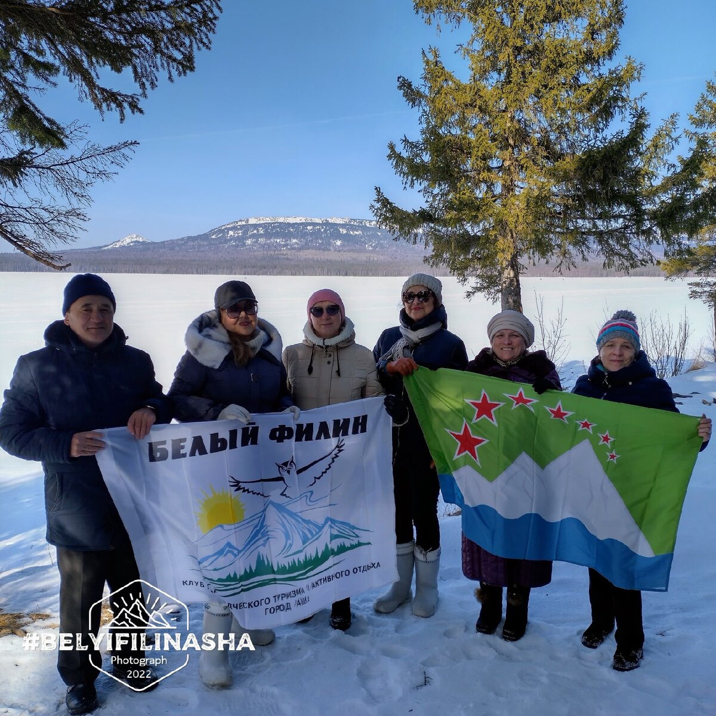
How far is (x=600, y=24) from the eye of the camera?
945 centimetres

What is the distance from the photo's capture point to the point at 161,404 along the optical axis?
2.82 metres

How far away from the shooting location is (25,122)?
394 cm

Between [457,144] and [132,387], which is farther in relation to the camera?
[457,144]

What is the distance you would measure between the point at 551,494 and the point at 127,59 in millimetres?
4531

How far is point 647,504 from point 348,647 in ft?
6.74

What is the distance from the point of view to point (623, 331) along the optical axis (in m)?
2.90

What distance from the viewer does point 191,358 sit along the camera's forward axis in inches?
114

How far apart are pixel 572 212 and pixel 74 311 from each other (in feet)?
31.2

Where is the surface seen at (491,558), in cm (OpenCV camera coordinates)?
(86, 128, 313)

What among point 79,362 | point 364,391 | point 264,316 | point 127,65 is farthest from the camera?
point 264,316

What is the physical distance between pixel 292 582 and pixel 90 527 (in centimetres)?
121

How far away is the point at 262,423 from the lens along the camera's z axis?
2951 mm

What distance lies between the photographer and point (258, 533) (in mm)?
2934

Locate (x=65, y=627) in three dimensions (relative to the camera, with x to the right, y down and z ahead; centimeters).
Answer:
(-159, 146, 265)

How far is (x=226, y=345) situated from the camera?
9.57 ft

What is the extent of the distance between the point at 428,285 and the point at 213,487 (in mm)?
1920

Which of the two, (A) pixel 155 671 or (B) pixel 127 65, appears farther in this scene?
(B) pixel 127 65

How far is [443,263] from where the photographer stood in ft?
35.9

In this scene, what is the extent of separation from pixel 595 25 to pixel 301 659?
38.0 ft

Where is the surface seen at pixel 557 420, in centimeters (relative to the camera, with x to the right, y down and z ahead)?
(123, 39, 302)

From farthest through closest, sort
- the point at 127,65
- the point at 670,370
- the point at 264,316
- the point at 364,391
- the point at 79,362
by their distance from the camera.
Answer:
the point at 264,316 > the point at 670,370 > the point at 127,65 > the point at 364,391 > the point at 79,362

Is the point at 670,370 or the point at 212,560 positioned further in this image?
the point at 670,370
